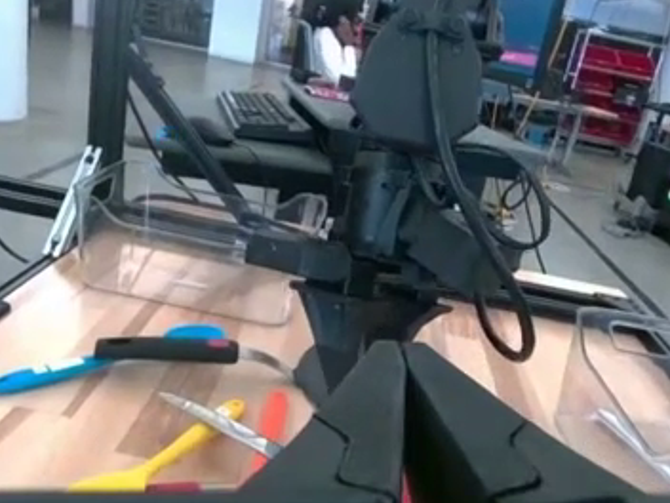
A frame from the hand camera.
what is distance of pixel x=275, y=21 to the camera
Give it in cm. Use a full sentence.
The depth of pixel x=275, y=21 is 470.6 centimetres.
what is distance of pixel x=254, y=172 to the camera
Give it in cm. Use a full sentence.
The depth of pixel x=254, y=172 is 108.4 centimetres.
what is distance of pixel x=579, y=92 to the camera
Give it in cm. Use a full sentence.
The depth of pixel x=579, y=92 is 513.4 centimetres.
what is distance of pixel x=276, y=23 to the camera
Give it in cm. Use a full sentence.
The depth of pixel x=276, y=23 is 472.8 centimetres.
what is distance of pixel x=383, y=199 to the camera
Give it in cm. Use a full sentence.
The depth of pixel x=383, y=199 is 37.2 centimetres.
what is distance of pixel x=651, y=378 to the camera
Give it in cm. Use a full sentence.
The depth of pixel x=651, y=378 is 69.7 centimetres.
